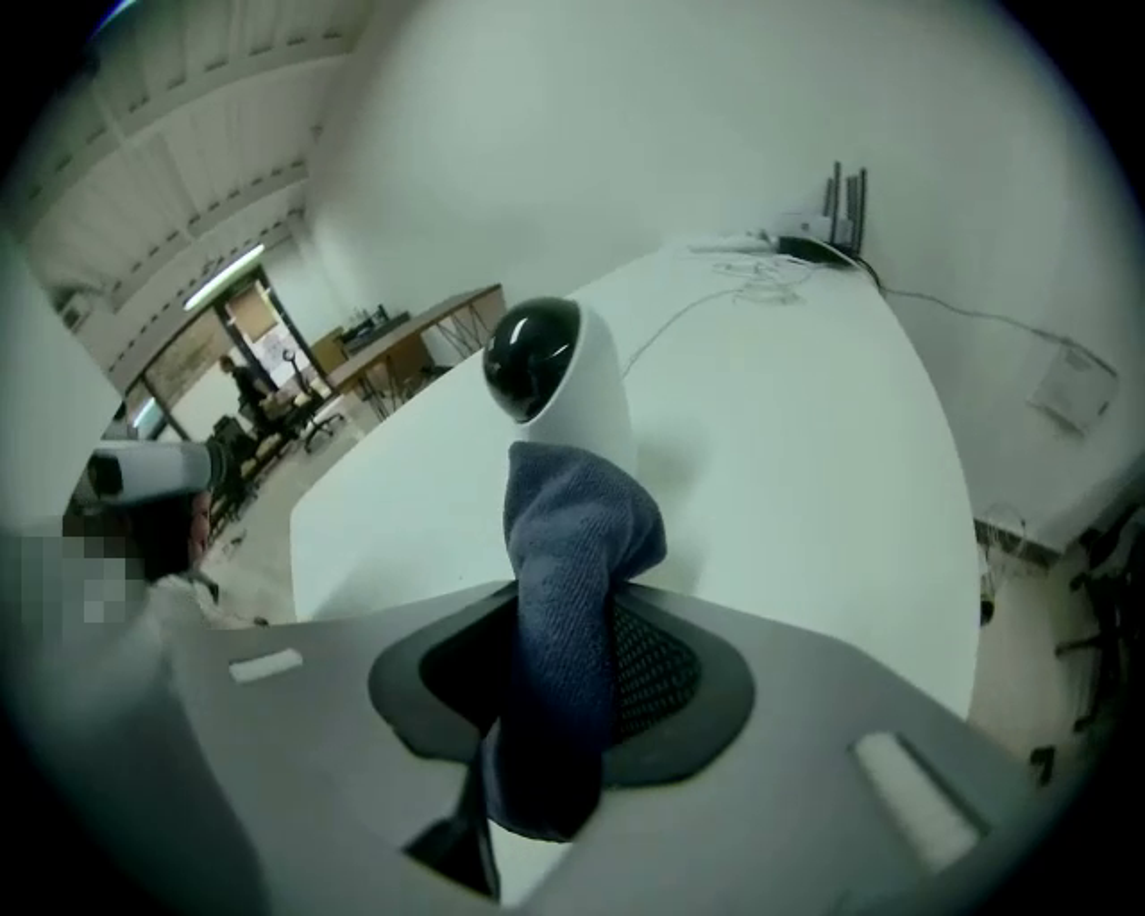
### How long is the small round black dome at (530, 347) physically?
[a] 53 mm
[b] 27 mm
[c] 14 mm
a

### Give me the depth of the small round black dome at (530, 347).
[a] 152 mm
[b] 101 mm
b

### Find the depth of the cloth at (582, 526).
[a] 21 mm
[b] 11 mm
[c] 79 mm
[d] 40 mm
c

